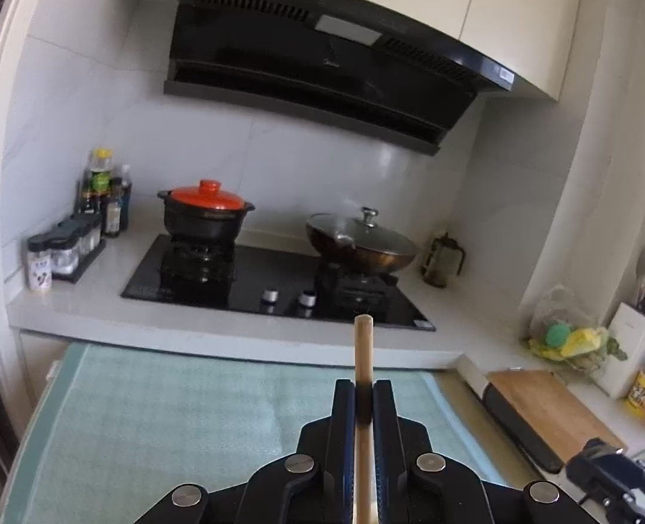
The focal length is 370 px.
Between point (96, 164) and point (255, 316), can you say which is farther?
point (96, 164)

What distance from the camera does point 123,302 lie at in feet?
2.16

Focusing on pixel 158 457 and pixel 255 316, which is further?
pixel 255 316

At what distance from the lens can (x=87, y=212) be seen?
841mm

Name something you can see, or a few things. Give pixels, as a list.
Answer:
- wooden chopstick [363, 509]

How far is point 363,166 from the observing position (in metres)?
1.19

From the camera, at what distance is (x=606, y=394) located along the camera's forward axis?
733 millimetres

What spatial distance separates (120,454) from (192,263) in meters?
0.51

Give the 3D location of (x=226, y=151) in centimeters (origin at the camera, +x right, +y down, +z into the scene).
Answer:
(-30.0, -34.4, 108.0)

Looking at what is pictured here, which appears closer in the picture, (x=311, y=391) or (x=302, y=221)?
(x=311, y=391)

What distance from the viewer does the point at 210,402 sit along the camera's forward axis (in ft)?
1.81

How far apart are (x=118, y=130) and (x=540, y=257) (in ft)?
4.25

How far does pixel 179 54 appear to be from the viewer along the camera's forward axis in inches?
32.03

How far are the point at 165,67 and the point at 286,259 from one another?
723 millimetres

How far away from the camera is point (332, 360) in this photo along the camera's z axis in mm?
723

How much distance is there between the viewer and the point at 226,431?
19.79 inches

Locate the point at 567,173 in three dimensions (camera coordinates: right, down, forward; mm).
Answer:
(649, -258, 807)

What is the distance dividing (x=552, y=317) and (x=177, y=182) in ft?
3.86
